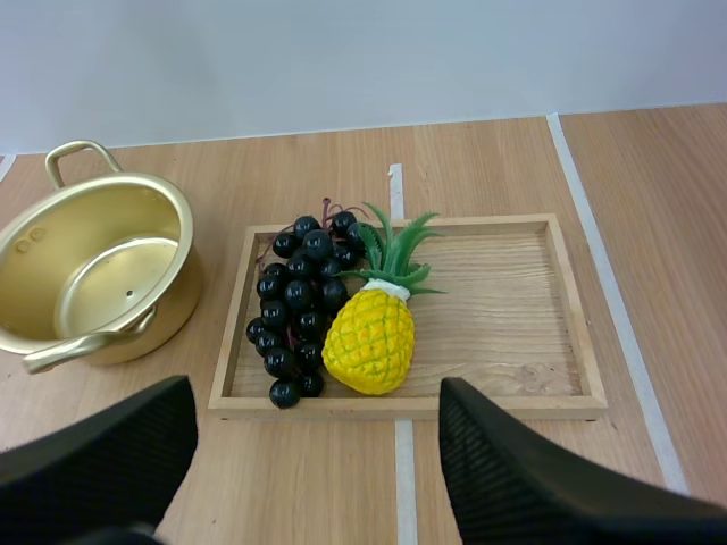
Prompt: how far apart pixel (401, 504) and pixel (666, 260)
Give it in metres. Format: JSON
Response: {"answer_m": 0.278}

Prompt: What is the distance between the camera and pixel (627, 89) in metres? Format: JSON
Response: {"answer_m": 0.430}

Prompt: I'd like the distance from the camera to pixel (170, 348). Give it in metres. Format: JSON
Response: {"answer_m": 0.357}

